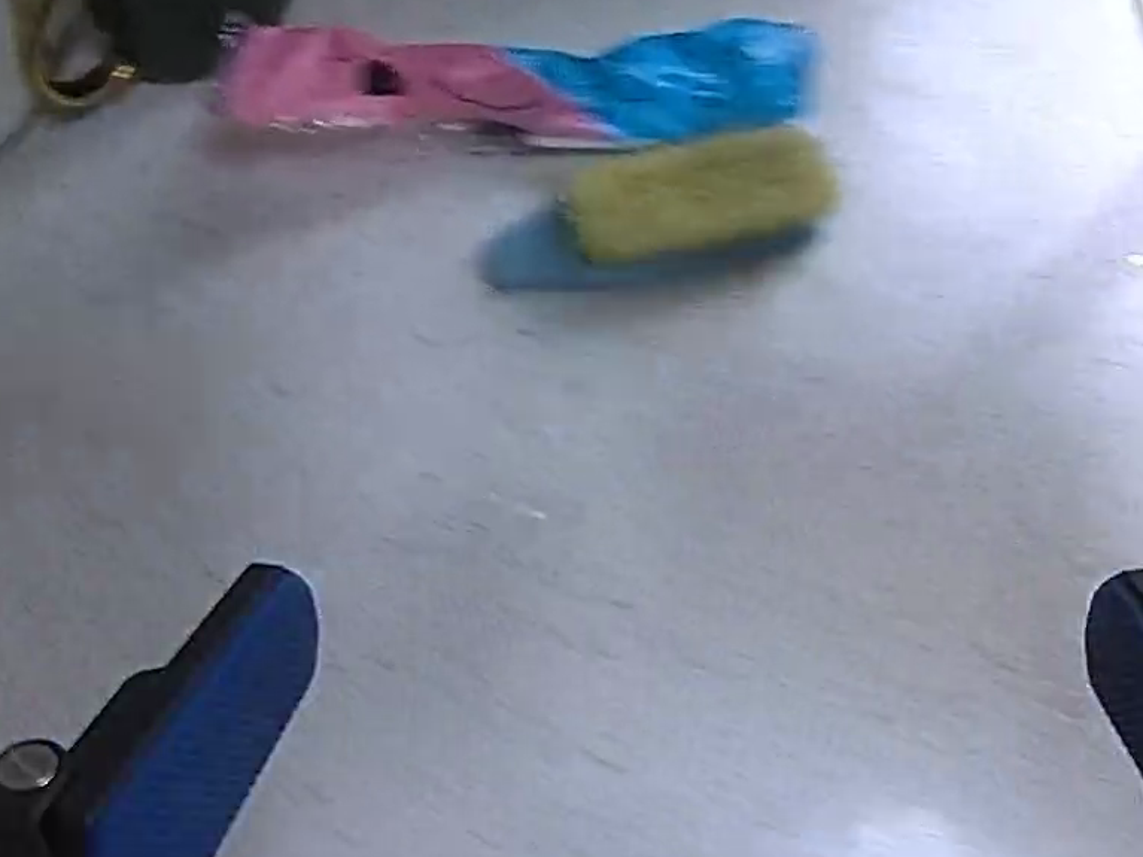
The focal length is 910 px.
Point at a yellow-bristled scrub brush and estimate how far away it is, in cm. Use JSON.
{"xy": [726, 201], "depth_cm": 29.4}
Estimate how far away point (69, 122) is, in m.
0.297
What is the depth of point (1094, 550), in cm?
26.5
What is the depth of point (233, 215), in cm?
29.2
